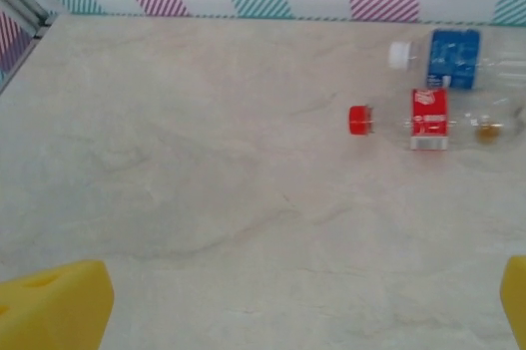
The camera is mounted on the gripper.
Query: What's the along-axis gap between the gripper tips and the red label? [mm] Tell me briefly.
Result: Around 263 millimetres to go.
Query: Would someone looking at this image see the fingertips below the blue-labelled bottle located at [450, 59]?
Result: Yes.
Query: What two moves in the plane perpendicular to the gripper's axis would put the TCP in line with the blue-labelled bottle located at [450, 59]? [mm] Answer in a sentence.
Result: The in-plane displacement from the gripper axis to the blue-labelled bottle located at [450, 59] amounts to 146 millimetres to the right and 34 millimetres down.
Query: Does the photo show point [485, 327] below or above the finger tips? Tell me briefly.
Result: Point [485, 327] appears below the finger tips in the photo.
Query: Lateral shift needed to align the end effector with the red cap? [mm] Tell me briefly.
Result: Something like 58 millimetres to the right.
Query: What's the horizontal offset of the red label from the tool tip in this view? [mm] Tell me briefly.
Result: Should be 116 millimetres to the right.
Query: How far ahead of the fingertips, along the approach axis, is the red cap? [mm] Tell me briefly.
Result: Looks like 289 millimetres.
